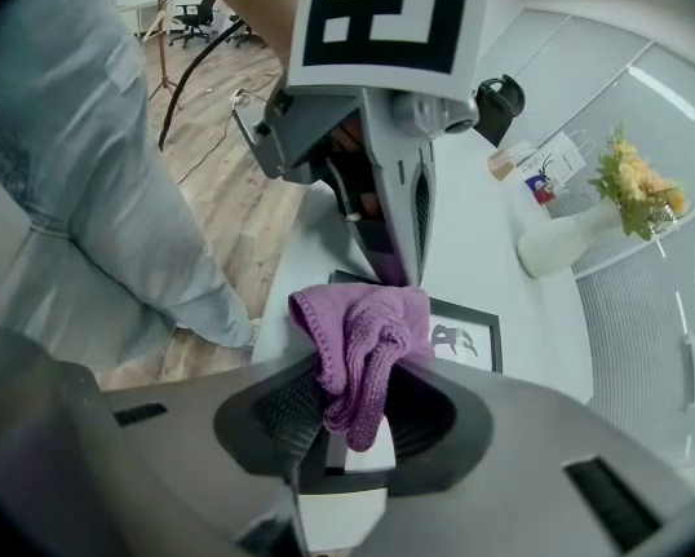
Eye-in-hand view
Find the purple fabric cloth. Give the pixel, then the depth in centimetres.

column 361, row 340, 8.8 centimeters

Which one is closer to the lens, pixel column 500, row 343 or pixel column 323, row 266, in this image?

pixel column 323, row 266

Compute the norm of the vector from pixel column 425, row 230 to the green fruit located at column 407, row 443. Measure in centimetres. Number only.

Can't see any green fruit

